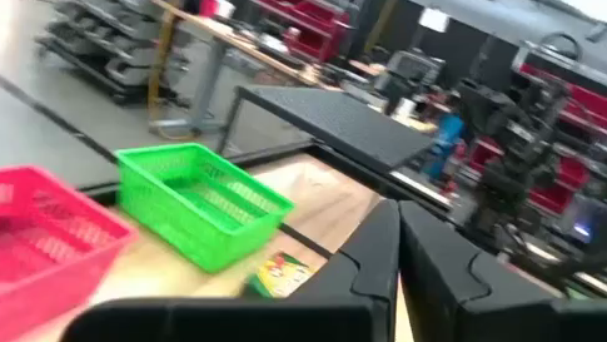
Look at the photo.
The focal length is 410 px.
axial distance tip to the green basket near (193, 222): 217 millimetres.
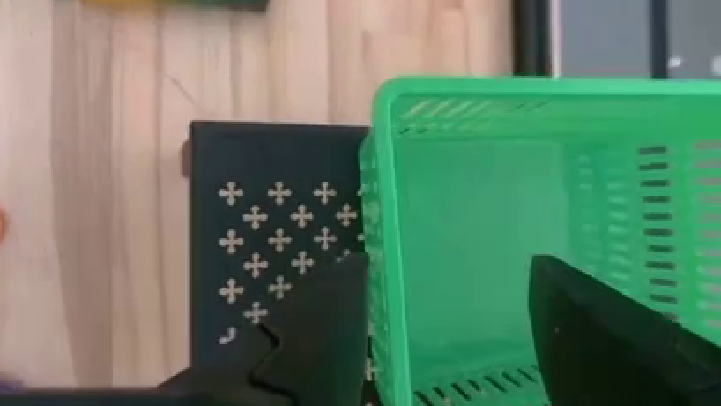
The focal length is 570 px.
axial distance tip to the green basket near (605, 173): 137 millimetres.
